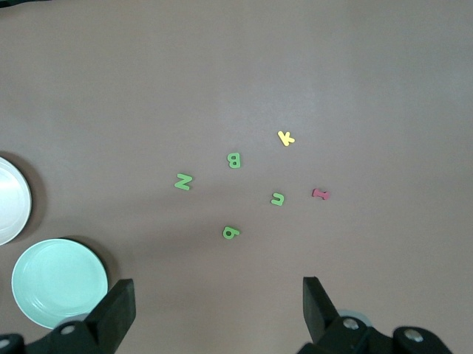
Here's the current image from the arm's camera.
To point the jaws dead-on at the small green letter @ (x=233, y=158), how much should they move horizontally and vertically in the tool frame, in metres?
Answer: Go 0.007 m right and 0.051 m up.
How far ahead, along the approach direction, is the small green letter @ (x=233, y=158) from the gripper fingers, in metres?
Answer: Roughly 0.434 m.
